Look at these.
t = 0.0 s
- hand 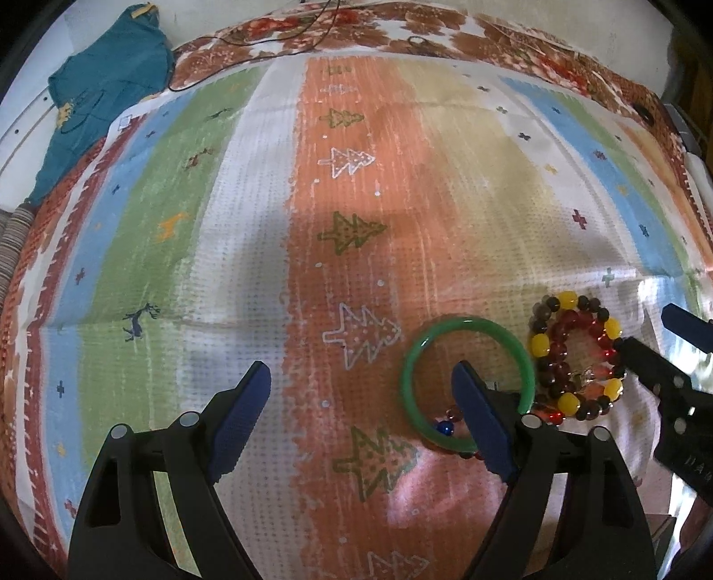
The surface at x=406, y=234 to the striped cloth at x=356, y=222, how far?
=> Straight line: 32 mm.
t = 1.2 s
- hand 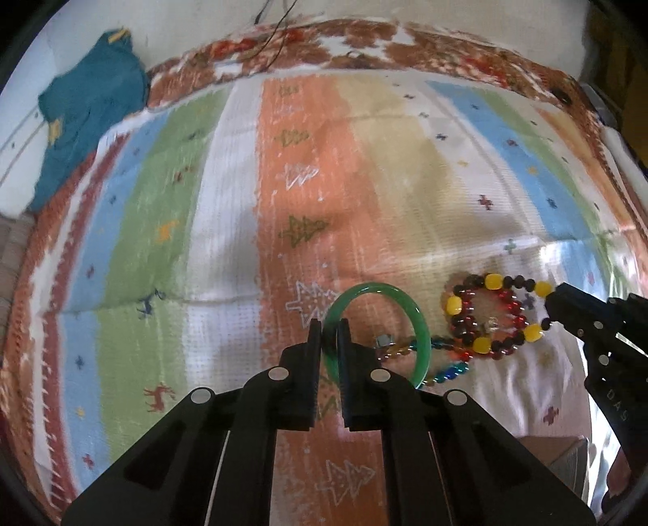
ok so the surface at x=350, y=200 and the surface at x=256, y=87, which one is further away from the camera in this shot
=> It's the surface at x=256, y=87.
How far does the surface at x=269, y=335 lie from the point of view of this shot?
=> Depth: 169 mm.
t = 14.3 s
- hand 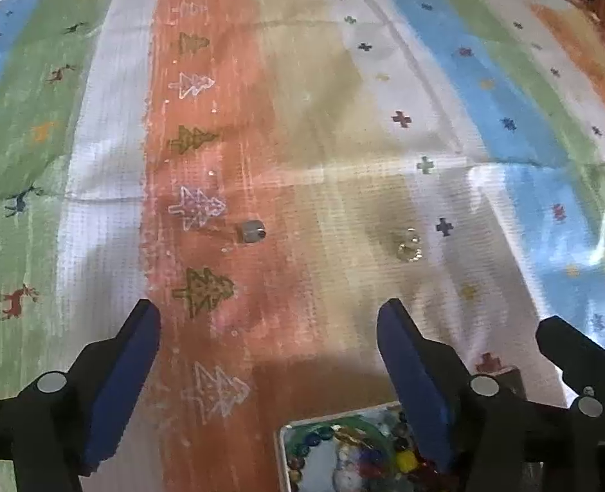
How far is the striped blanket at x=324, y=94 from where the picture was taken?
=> It's 344 mm away.
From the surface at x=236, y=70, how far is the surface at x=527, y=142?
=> Roughly 311 mm.
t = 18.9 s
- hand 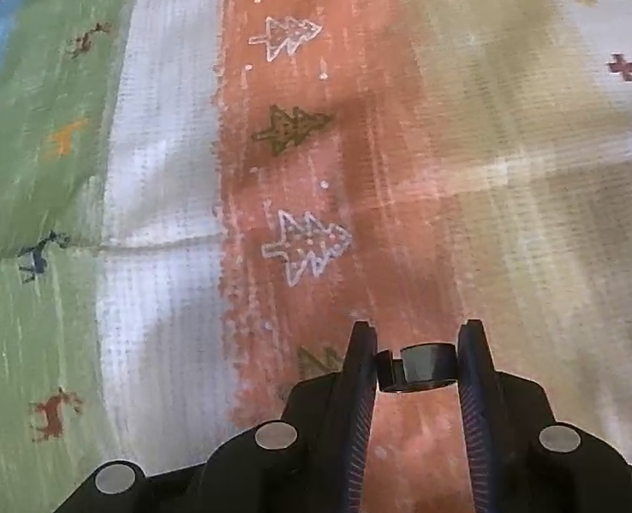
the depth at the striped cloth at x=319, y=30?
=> I'd estimate 286 mm.
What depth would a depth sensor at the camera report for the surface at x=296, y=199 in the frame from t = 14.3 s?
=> It's 293 mm away.
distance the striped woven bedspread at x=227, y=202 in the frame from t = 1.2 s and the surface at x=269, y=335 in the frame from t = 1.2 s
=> About 135 mm, straight-line.
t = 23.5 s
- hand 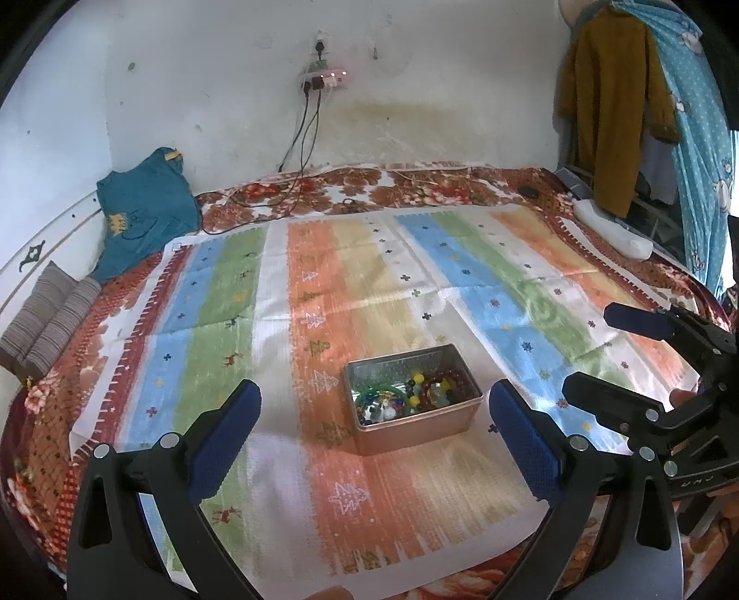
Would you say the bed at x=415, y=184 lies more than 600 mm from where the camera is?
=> yes
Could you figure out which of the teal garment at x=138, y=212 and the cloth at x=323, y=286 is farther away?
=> Probably the teal garment.
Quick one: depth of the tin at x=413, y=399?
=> The camera is 333 mm from the tin at x=413, y=399.
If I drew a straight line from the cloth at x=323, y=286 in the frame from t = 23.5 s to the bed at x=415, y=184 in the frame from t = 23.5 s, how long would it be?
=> Roughly 635 mm.
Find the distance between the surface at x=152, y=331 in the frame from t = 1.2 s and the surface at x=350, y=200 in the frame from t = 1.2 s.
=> Best guess: 209 mm.
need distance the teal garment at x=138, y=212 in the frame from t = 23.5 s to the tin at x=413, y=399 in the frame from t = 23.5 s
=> The distance is about 1002 mm.
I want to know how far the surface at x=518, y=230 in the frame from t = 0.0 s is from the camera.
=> That's 162 mm.
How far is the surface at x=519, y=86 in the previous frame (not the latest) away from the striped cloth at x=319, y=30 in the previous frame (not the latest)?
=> I'd say 119 mm.
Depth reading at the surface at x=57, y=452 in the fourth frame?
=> Its depth is about 218 mm.
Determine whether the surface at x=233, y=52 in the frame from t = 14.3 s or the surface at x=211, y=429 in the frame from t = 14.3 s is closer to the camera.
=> The surface at x=211, y=429 in the frame from t = 14.3 s.
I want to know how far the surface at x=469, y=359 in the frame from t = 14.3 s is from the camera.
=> The depth is 255 mm.
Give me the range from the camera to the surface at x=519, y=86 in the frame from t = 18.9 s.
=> Looks like 249 mm.
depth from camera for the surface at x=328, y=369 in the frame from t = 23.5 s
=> Approximately 384 mm.
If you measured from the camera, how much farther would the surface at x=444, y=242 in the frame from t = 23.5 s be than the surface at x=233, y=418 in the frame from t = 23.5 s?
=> 602 mm.
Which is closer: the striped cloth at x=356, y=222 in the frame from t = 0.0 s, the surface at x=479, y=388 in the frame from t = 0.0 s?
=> I'd say the surface at x=479, y=388 in the frame from t = 0.0 s.
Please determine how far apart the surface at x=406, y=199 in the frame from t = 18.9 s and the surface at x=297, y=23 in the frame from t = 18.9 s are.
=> About 134 mm, straight-line.
